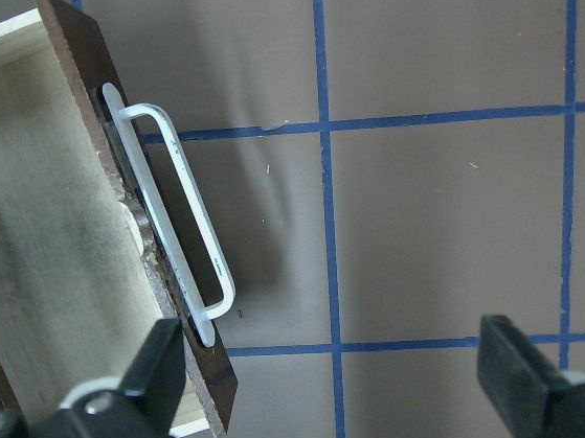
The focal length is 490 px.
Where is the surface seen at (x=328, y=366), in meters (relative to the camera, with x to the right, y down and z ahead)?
(0.039, 0.160, 0.534)

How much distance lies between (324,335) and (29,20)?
38.9 centimetres

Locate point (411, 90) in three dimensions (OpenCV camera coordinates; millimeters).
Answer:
(116, -126, 475)

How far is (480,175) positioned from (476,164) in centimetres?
1.1

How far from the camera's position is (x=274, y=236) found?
1.676 ft

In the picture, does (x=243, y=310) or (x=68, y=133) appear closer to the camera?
(x=68, y=133)

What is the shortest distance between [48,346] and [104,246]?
10.5 cm

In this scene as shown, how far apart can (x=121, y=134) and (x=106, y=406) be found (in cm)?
26.7

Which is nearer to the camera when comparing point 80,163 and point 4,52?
point 4,52

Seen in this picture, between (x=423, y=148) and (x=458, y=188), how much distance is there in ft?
0.177

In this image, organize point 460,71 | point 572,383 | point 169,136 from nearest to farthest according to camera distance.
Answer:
point 572,383 < point 169,136 < point 460,71

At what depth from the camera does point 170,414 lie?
13.0 centimetres

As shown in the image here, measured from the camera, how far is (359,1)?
0.463 metres

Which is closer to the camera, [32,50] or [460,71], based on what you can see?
[32,50]

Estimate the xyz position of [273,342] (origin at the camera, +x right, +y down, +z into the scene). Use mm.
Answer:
(-20, 133, 532)

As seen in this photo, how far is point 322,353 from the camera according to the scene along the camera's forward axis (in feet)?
1.744

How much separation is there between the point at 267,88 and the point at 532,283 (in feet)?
1.101

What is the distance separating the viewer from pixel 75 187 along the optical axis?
414 millimetres

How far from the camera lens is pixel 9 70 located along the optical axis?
0.389 meters

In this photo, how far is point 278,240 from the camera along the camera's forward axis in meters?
0.511

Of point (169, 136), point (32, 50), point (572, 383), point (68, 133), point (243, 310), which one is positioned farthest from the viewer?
point (243, 310)

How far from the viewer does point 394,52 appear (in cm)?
47.0

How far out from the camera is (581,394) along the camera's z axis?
0.335 ft
